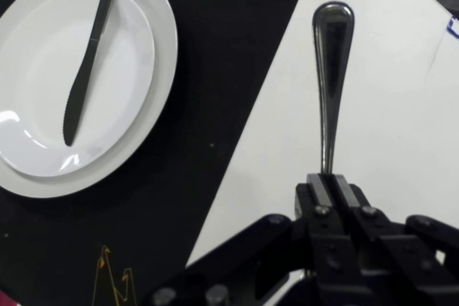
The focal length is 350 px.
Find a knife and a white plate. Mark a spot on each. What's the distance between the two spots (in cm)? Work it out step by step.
Knife: pixel (75, 103), depth ≈ 32.4 cm
White plate: pixel (39, 58), depth ≈ 35.7 cm
Difference in the image plane ≈ 7.5 cm
Depth difference = 35.7 − 32.4 = 3.3 cm
Distance = √(difference in the image plane² + depth difference²) = √(7.5² + 3.3²) = 8.2 cm
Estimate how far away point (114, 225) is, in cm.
31.2
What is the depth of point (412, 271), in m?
0.092
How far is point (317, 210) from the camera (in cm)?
13.2
